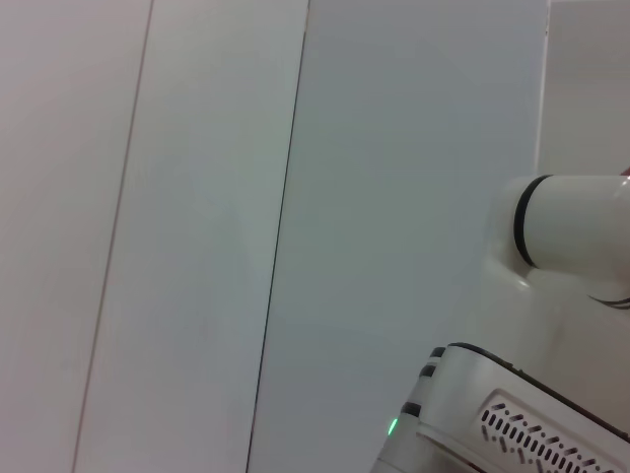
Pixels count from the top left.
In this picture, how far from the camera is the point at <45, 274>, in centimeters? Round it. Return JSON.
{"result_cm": 55}
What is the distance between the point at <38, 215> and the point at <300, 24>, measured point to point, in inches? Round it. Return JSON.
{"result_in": 26}
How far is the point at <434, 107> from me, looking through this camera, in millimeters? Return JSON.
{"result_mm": 989}
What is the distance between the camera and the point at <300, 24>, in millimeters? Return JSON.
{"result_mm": 1050}
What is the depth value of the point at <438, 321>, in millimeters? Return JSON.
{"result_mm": 927}
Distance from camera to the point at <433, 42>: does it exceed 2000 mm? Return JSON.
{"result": false}
